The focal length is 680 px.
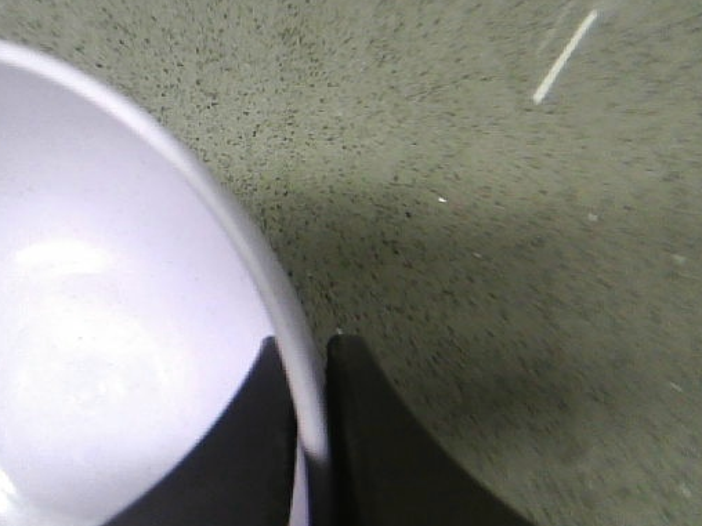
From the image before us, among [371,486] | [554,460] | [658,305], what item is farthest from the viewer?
[658,305]

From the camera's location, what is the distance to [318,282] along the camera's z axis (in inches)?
13.09

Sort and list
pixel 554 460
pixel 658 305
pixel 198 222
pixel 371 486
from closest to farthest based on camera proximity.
pixel 371 486 < pixel 198 222 < pixel 554 460 < pixel 658 305

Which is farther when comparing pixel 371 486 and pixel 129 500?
pixel 129 500

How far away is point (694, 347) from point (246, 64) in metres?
0.263

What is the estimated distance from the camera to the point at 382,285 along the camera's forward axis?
1.101 feet

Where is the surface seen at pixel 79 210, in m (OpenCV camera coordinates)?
(-0.061, -0.012, 0.150)

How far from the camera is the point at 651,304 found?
348mm

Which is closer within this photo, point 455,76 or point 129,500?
point 129,500

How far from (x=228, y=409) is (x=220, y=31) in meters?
0.306

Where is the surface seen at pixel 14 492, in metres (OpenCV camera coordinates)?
(-0.076, 0.052, 0.157)

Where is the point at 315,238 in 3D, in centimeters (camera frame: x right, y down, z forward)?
(-1.7, -1.2, 33.7)

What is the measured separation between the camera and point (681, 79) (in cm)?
38.0

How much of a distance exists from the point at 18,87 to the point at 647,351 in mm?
306

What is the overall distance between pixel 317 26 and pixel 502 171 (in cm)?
12.6

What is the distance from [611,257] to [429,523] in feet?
1.014

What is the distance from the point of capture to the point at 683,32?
1.271ft

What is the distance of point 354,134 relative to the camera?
352mm

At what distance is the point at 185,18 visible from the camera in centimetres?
35.5

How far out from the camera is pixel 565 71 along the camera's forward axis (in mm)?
374

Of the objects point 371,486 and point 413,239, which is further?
point 413,239

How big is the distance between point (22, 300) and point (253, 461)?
0.337ft

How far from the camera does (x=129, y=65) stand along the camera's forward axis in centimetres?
34.6
